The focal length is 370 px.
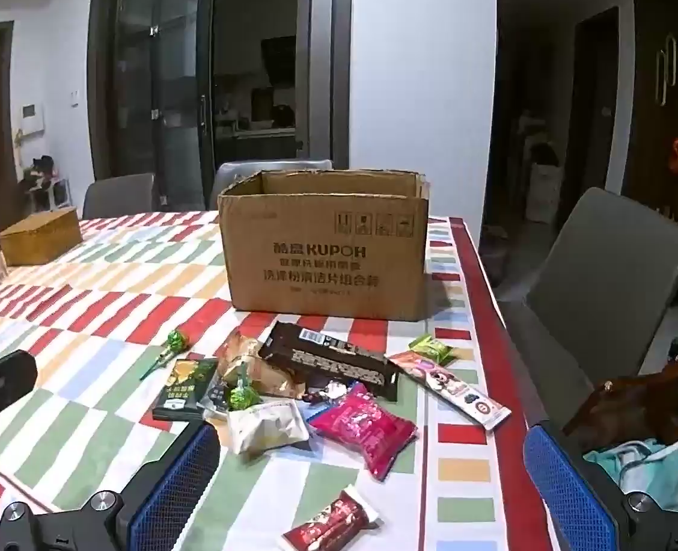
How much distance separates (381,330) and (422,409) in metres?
0.128

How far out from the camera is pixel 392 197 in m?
0.363

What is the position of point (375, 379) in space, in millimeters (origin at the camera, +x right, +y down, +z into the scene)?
(31, 91, 315)

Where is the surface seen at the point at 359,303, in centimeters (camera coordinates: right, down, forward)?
(2.4, 3.2, 42.6)

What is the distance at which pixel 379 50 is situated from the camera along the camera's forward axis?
1323mm

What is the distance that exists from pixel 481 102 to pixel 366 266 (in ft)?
4.218

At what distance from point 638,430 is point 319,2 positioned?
6.309 ft

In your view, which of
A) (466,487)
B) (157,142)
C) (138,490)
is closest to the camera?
(138,490)

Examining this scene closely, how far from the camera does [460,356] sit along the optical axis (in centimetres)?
36.5

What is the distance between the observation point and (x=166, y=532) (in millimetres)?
66

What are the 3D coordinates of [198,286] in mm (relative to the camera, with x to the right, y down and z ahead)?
(-214, 13, 535)

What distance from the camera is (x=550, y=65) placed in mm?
2917

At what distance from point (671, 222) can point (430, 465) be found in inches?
25.25

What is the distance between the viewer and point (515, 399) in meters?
0.301

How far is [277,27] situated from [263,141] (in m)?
1.263

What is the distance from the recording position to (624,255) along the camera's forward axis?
22.60 inches

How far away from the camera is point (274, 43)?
10.738 ft

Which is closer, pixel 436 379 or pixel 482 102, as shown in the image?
pixel 436 379

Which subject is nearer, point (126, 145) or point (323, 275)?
point (323, 275)

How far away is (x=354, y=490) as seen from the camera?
21.7 centimetres

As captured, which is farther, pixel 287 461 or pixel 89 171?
pixel 89 171

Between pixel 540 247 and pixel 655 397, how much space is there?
2.676m

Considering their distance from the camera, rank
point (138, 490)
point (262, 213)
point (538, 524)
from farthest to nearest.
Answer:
point (262, 213), point (538, 524), point (138, 490)
